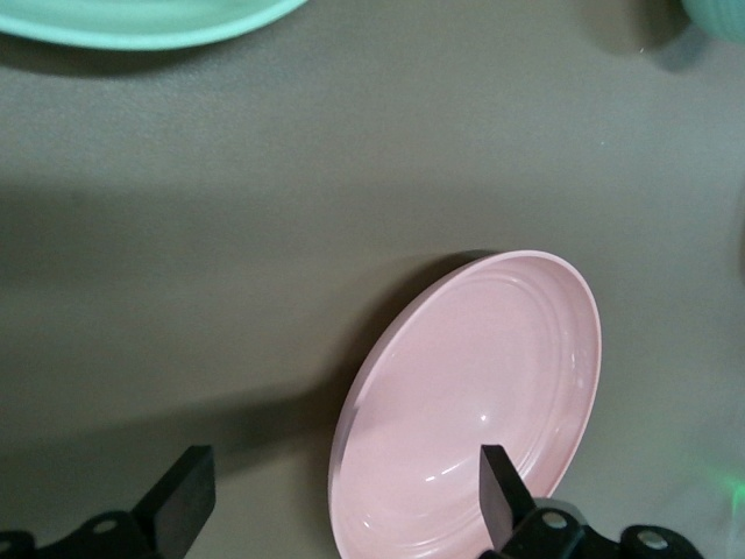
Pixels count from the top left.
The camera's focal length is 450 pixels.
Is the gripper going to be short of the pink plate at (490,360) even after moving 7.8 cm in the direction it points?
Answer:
yes
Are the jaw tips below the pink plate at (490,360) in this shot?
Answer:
Yes.
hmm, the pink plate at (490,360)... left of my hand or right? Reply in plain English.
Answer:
To grasp the pink plate at (490,360), the jaws have to slide right.
